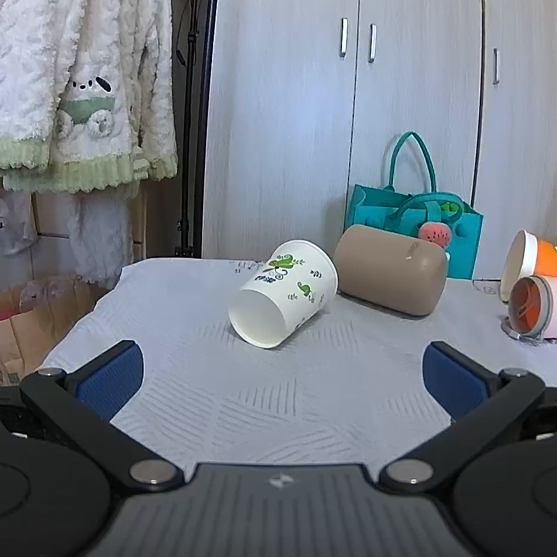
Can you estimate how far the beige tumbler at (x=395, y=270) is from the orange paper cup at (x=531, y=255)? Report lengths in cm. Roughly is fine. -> Approximately 18 cm.
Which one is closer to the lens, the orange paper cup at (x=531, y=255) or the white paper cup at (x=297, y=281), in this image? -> The white paper cup is closest.
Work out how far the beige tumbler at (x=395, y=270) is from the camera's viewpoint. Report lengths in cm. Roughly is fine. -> I'd estimate 40 cm.
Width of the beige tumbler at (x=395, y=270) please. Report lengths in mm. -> 70 mm, roughly.
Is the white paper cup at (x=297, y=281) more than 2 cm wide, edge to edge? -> Yes
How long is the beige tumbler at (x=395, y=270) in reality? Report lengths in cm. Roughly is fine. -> 11 cm, roughly.
